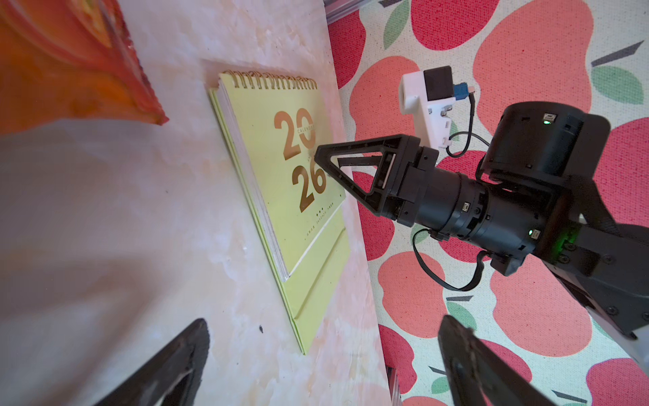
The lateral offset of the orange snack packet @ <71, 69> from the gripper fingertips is 6.8 centimetres to the left.
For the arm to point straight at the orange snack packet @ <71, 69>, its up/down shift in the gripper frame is 9.0 centimetres up.
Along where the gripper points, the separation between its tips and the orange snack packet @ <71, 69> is 0.8 centimetres.
